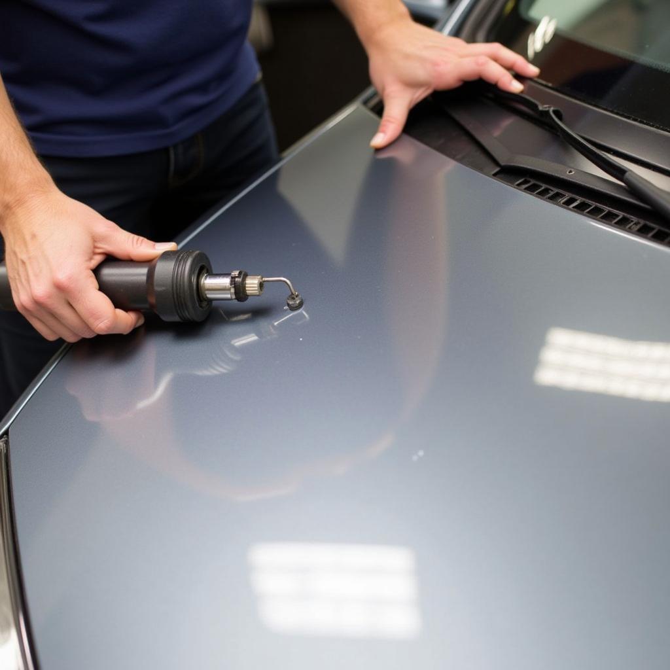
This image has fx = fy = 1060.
The distance between the lens and the surface at (x=545, y=160) is 98.4 centimeters.
From where the picture was taken, the bent metal nozzle at (x=244, y=287) is about 92.8 centimeters away.
Of the surface at (x=583, y=103) and the surface at (x=441, y=466), the more remote from the camera is the surface at (x=583, y=103).
